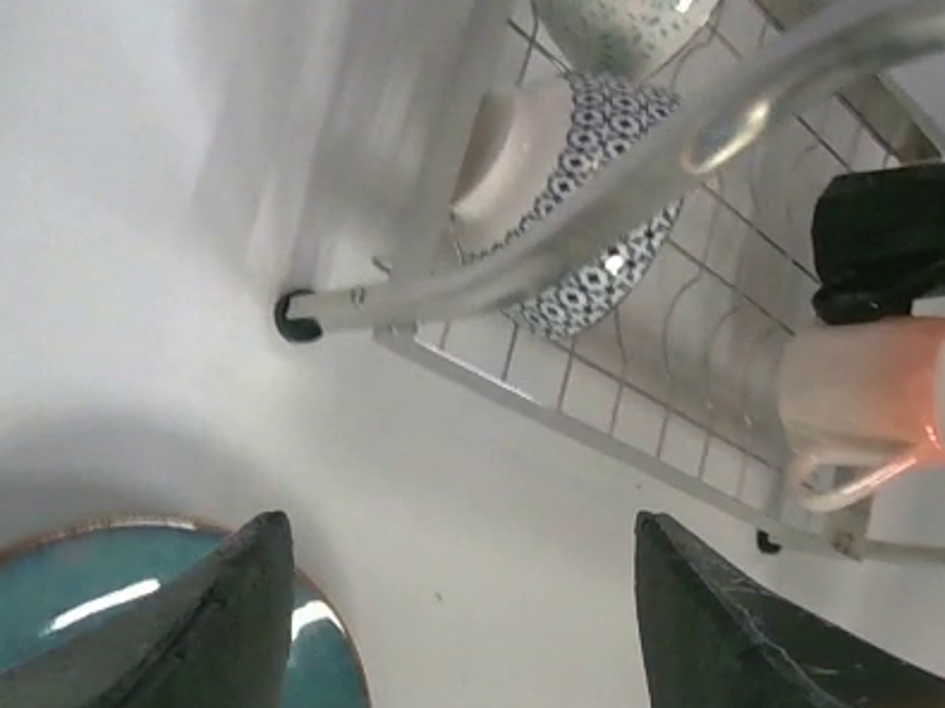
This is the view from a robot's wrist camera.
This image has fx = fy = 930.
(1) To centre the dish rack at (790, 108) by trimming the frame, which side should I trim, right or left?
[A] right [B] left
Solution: [B] left
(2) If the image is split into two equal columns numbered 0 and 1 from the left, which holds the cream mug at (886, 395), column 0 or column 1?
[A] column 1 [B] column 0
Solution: [A] column 1
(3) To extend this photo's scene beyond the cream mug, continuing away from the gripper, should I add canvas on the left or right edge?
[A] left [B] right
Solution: [B] right
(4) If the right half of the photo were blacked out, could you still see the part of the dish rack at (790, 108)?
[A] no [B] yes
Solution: [A] no
